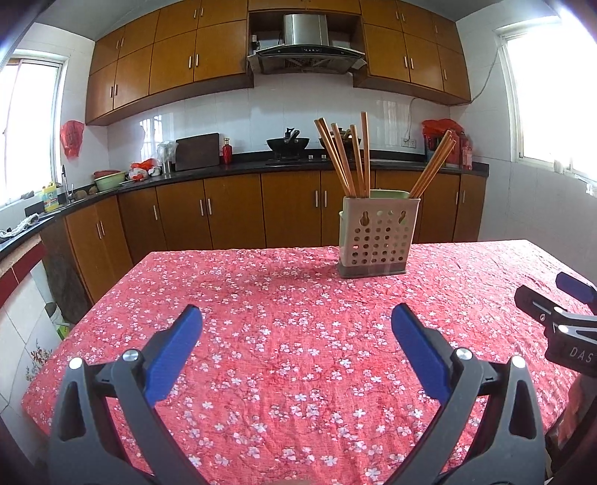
**Question:** Can you measure pixel <291, 50> to pixel <226, 115> (metres)?
**Answer:** Best guess: 0.83 meters.

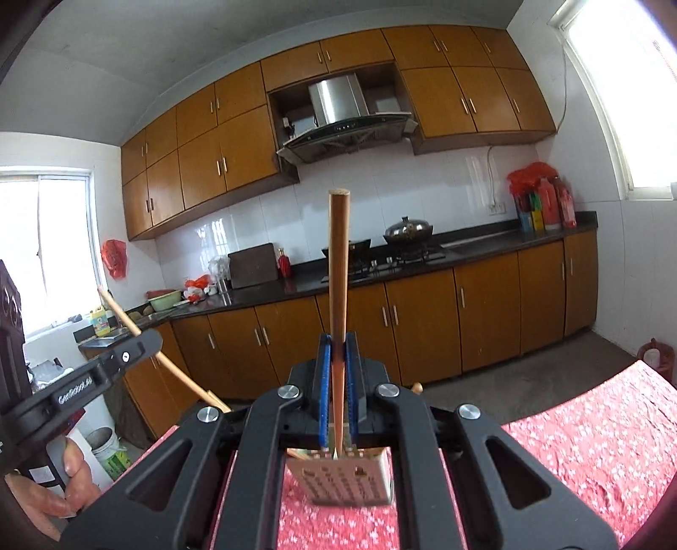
**Question:** Can you measure pixel <315, 86> to pixel <358, 380> (metres)?
**Answer:** Best guess: 1.92 meters.

